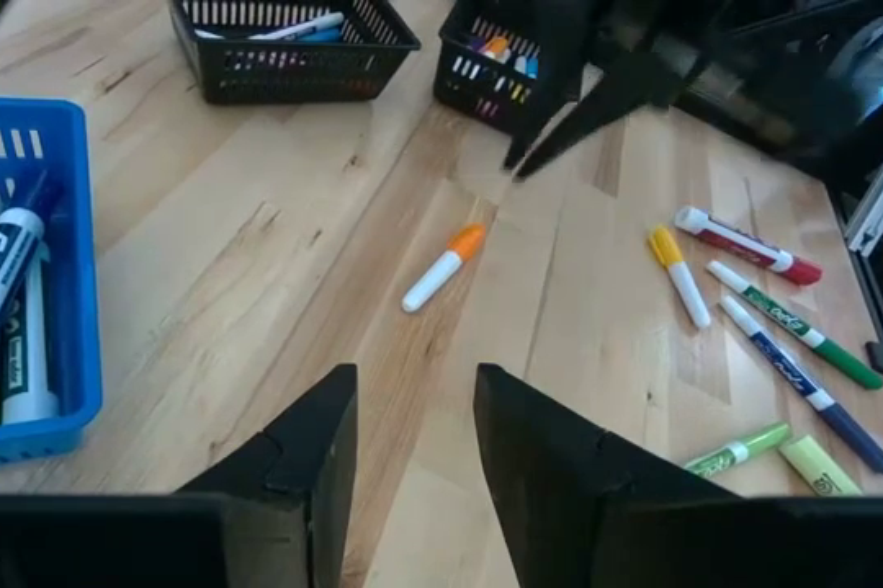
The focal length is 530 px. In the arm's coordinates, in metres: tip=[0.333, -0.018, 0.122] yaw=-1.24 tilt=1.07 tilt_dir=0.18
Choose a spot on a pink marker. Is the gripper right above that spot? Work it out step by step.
Pink marker: pixel (692, 219)
Going straight down, the gripper lands at: (312, 556)
Gap right in the picture ~ 0.274 m
Gap up in the picture ~ 0.253 m
Picture right, in the arm's axes = (cos(yaw), sin(yaw)) = (cos(-1.24), sin(-1.24)) = (0.325, -0.946)
Picture up, in the arm's axes = (-sin(yaw), cos(yaw)) = (0.946, 0.325)
Move = gap right * picture right + gap up * picture up = 0.274 * (0.325, -0.946) + 0.253 * (0.946, 0.325) = (0.328, -0.177) m
Target = tip + move = (0.333, -0.018) + (0.328, -0.177) = (0.661, -0.195) m
Distance to move = sqrt(0.328**2 + (-0.177)**2) = 0.373 m
Lined up (within 0.02 m)? 0.373 >= 0.02, so no
